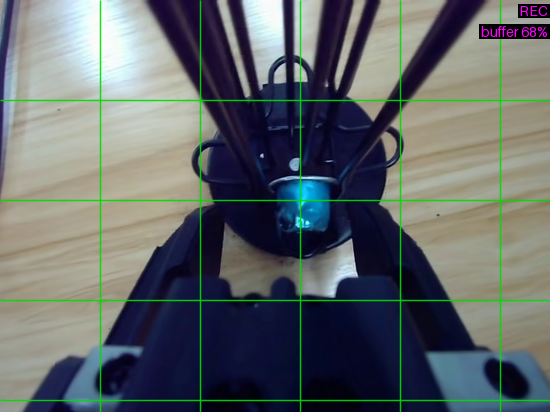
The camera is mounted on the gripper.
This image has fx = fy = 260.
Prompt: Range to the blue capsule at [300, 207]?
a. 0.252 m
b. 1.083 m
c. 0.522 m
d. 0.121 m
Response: d.

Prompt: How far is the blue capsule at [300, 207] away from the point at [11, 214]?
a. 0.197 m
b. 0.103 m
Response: a.

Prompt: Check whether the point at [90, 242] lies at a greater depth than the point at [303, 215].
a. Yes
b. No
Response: a.

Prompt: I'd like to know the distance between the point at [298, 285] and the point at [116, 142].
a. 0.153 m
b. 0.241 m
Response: a.

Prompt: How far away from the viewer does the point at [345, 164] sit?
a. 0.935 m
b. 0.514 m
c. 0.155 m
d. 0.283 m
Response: c.

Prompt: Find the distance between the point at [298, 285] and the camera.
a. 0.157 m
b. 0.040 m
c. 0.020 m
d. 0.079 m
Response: a.

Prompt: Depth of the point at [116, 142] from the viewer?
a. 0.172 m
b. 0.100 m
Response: a.

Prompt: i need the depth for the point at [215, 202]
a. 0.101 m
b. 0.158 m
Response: b.

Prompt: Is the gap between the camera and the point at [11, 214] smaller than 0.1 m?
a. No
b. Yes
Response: a.

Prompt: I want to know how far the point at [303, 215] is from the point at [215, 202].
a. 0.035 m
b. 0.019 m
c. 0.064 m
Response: c.

